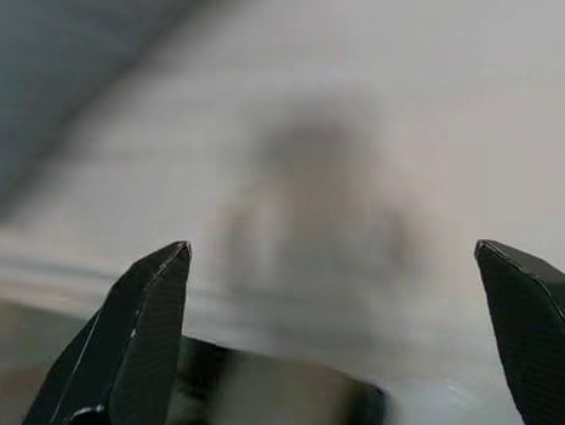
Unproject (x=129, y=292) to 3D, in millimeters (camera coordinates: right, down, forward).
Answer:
(-27, 14, 87)

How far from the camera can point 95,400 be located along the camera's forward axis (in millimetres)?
68

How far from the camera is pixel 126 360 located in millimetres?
75

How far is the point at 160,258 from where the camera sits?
0.102 meters

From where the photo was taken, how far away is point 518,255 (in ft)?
0.326

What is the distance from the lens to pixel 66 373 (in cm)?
7.3

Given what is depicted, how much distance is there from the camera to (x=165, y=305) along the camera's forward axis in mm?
96

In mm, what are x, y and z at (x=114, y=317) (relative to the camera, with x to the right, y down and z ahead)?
(-27, 17, 81)

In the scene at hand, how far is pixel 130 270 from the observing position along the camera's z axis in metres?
0.095

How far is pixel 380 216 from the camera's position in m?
0.232

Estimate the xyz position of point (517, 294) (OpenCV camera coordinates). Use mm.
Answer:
(44, 15, 92)

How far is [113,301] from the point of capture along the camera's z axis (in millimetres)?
85
